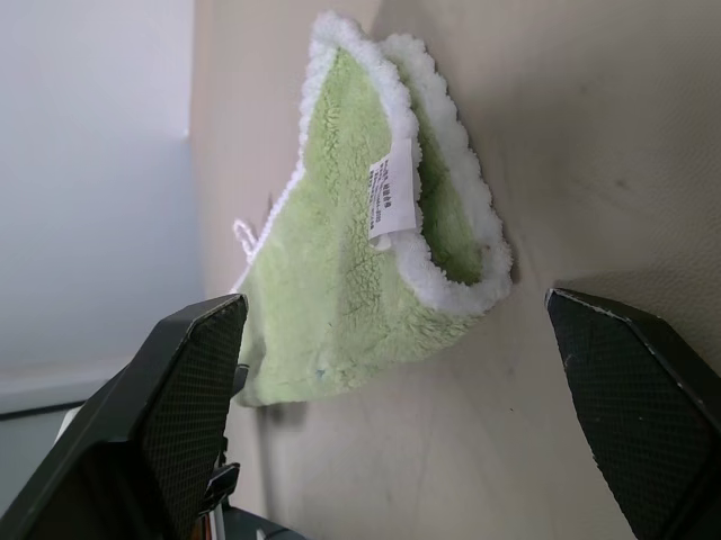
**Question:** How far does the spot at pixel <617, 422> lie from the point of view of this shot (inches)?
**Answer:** 2.9 inches

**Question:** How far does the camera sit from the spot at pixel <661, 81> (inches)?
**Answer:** 2.8 inches

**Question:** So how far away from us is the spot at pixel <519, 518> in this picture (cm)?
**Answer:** 10.9 centimeters

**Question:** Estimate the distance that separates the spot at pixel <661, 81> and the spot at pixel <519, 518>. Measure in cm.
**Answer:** 10.0 centimeters

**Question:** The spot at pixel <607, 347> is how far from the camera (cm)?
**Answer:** 7.4 centimeters

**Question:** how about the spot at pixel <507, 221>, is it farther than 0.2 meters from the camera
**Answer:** no

